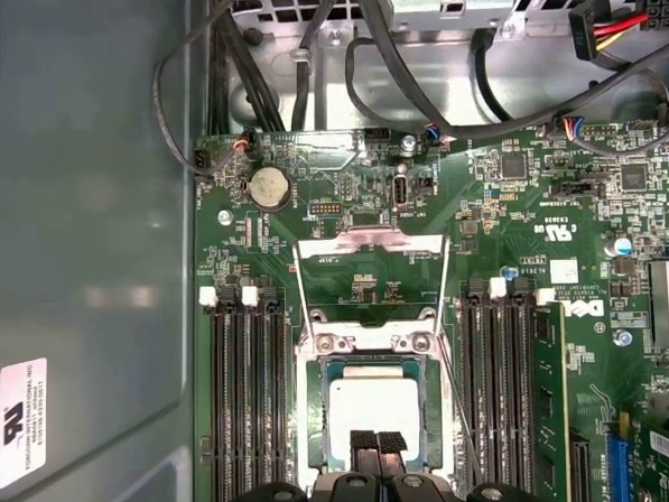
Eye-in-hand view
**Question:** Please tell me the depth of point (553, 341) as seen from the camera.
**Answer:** About 18.7 cm

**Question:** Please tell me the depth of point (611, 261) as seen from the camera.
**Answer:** About 21.3 cm

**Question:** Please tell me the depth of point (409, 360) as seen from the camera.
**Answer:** About 21.1 cm

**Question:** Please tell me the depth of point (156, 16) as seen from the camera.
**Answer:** About 20.2 cm

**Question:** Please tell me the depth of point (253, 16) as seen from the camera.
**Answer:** About 23.6 cm

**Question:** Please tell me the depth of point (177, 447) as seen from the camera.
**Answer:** About 20.8 cm

